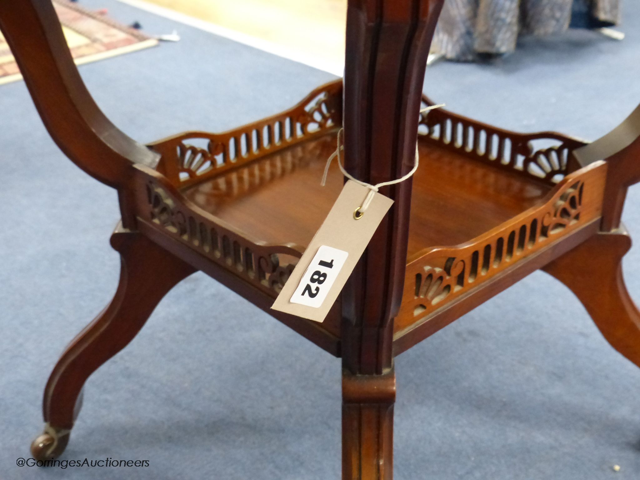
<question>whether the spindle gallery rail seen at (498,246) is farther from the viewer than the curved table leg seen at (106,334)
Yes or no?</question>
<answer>No</answer>
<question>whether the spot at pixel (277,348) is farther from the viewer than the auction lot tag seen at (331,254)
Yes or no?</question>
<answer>Yes</answer>
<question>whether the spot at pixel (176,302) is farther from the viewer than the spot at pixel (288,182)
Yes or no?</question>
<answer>Yes</answer>
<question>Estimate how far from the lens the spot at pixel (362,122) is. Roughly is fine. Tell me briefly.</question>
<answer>Roughly 67 centimeters from the viewpoint.</answer>
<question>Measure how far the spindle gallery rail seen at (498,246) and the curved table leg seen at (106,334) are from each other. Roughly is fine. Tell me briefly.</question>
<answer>About 39 centimeters.</answer>
